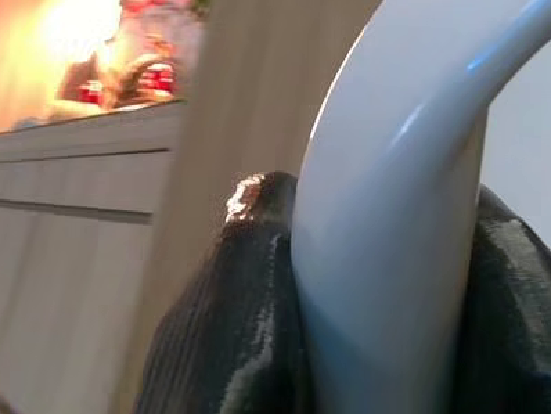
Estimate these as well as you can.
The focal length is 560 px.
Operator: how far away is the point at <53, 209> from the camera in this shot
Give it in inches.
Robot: 40.6 in from the camera.
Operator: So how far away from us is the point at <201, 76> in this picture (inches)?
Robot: Maybe 30.8 in.
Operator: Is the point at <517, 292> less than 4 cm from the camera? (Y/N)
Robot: N.
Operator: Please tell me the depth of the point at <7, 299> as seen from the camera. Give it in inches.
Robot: The camera is 42.3 in from the point at <7, 299>.
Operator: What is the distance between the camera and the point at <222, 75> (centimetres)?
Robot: 78.7 cm or so.
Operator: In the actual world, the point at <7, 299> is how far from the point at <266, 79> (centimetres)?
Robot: My estimate is 67.4 cm.
